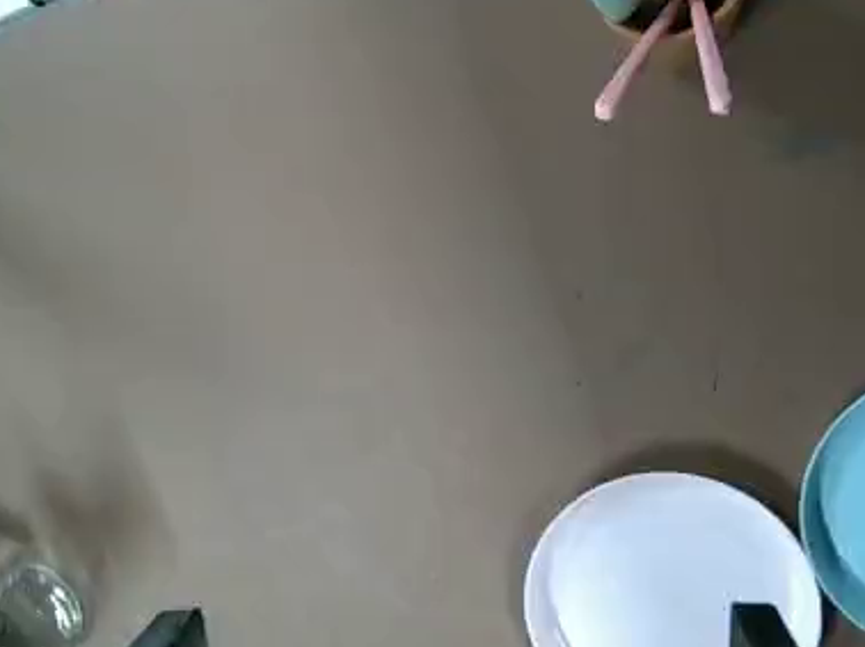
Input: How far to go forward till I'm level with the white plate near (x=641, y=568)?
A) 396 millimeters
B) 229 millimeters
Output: A) 396 millimeters
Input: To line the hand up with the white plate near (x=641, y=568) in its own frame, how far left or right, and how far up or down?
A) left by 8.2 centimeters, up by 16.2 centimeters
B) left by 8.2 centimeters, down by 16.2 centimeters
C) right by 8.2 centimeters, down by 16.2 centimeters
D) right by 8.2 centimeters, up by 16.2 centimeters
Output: C) right by 8.2 centimeters, down by 16.2 centimeters
